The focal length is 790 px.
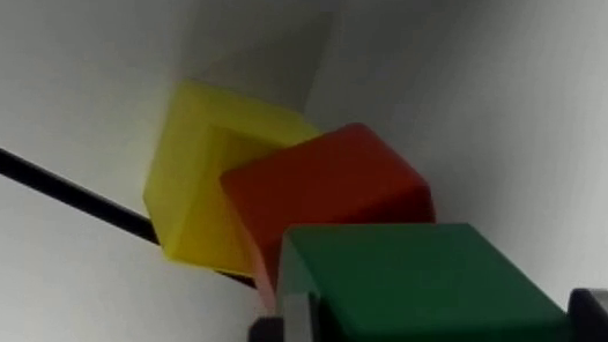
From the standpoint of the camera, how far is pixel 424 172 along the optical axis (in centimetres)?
33.6

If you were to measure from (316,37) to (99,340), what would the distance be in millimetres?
150

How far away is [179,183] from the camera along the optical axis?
0.260 metres

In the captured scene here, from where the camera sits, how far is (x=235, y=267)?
26.1 centimetres

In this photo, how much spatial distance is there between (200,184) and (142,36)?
0.062 m

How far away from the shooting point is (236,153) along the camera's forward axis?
0.248 metres

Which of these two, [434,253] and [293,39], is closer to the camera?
[434,253]

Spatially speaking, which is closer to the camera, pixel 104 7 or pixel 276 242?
pixel 276 242

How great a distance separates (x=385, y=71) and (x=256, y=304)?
112 millimetres

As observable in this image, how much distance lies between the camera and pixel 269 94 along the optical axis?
0.983 ft

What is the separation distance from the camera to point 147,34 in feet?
0.910

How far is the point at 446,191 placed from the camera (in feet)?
1.127

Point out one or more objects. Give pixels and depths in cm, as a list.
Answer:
- green block [428,290]: 16.6 cm
- red block [331,179]: 22.8 cm

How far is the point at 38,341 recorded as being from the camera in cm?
31.2

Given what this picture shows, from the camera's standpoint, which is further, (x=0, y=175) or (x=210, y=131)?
(x=0, y=175)

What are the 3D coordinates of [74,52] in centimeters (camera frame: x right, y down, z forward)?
(-7.8, -4.0, 27.2)

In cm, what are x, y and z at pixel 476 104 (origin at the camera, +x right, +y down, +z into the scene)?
(7.1, -2.7, 33.0)

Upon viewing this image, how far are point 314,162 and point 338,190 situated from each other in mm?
19
